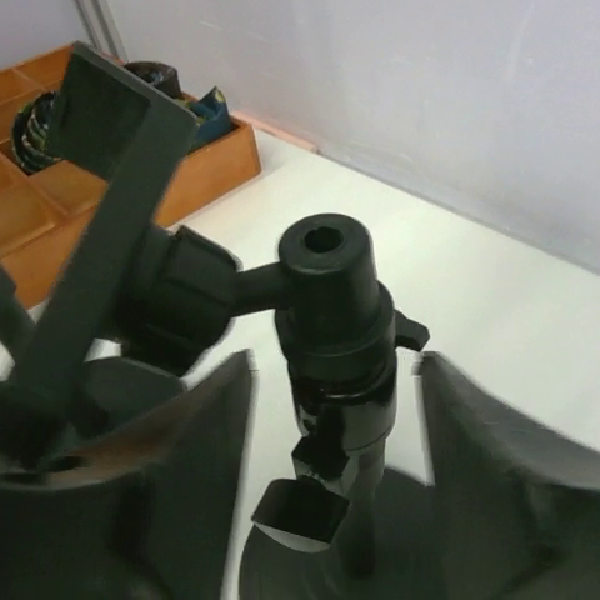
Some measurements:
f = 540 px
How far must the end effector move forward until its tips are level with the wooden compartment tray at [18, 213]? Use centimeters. 26.3
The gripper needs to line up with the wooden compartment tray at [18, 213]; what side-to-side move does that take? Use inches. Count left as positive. 10.7
